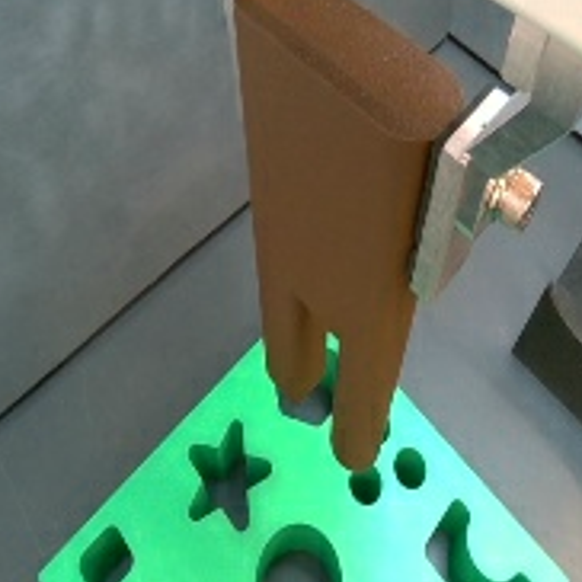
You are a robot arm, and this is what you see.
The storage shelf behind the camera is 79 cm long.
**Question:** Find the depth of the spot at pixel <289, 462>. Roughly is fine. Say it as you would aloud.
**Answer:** Thirty-four centimetres

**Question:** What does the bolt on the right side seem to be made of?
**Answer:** Shiny metal

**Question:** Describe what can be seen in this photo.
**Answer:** A brown piece with two rounded prongs hangs over a green board that has cutouts of different shapes, including a star. A bracket with a bolt is against the right side of the brown piece. The surroundings are mostly grey, with a dark object at the right edge.

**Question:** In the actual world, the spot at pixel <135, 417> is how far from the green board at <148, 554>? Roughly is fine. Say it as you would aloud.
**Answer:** Eleven centimetres

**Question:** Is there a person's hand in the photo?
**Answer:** No, none is visible.

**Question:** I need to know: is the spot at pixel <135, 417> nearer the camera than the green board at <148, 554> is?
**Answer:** No

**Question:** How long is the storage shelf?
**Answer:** 79 cm

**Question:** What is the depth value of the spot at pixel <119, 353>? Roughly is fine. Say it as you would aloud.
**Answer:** Forty-three centimetres

